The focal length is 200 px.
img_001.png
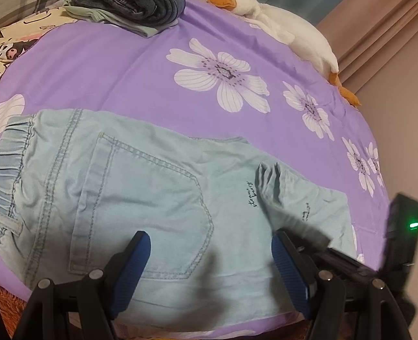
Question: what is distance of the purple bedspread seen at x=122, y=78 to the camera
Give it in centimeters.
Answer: ~22.2 cm

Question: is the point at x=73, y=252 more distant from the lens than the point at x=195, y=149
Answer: nope

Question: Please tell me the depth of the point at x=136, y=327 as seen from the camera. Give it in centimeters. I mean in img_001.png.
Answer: ~9.8 cm

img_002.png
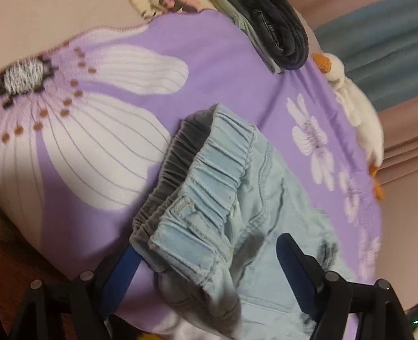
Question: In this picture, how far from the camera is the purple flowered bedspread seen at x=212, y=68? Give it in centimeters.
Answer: ~20.2 cm

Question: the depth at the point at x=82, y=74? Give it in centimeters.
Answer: ~10.5 cm

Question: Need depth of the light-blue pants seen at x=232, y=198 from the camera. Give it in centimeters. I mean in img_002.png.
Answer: ~10.0 cm

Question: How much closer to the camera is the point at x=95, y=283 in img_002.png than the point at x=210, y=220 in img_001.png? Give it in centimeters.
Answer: 11.1 cm

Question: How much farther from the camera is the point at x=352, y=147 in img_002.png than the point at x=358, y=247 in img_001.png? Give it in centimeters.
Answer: 30.1 cm

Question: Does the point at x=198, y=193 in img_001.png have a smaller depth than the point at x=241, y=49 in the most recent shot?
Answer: yep

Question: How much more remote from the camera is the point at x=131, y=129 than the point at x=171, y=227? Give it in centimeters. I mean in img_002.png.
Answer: ~3.9 cm

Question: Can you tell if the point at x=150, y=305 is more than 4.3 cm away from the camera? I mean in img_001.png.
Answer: yep

